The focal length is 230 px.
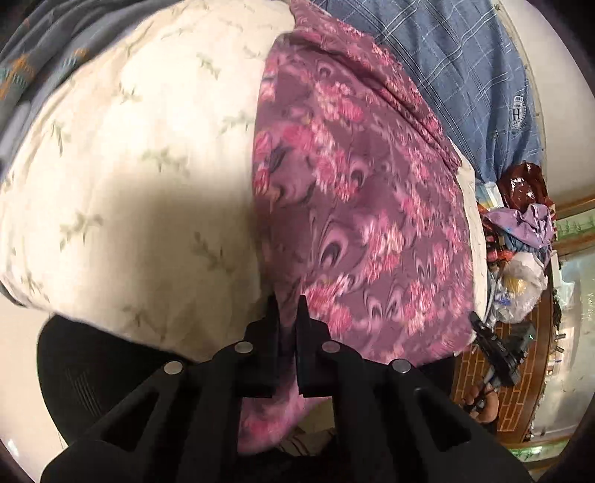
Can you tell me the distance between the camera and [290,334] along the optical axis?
0.098 meters

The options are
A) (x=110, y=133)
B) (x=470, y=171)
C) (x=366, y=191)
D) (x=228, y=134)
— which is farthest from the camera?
(x=470, y=171)

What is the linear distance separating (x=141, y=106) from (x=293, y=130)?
9.0 cm

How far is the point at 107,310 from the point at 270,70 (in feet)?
0.581

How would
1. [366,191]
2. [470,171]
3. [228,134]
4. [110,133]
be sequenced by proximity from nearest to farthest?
[110,133]
[228,134]
[366,191]
[470,171]

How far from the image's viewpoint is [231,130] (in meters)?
0.112

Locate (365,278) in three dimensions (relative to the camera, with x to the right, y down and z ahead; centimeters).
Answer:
(5.2, 2.3, 14.8)

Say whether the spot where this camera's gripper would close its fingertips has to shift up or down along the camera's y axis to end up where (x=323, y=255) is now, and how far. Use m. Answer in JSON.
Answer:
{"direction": "up", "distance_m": 0.028}

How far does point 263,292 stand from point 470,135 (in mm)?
711

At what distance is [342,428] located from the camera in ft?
0.143

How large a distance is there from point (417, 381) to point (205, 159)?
0.419ft

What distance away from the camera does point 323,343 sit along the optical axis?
0.245ft

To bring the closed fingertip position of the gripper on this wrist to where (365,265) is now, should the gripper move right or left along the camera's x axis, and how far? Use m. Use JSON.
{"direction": "right", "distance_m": 0.052}

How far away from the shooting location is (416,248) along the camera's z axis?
0.646 feet

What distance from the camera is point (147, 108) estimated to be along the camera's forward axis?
0.280ft

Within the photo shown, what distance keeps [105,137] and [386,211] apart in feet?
0.626

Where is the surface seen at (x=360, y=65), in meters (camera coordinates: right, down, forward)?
(0.080, -0.196, 0.186)

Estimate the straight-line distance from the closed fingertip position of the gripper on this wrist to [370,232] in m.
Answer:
0.074

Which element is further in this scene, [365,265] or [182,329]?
[365,265]

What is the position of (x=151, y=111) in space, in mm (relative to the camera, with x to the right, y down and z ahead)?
(-69, -67, 87)

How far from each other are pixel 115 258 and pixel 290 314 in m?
0.082

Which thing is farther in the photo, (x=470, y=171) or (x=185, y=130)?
(x=470, y=171)

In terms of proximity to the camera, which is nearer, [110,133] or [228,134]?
[110,133]

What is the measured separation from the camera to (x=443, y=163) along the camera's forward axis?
0.312 m

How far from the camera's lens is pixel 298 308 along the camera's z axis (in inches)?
4.04

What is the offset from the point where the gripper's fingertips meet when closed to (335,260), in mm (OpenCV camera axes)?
(28, -25, 2)

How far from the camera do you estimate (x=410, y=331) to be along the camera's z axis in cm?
17.8
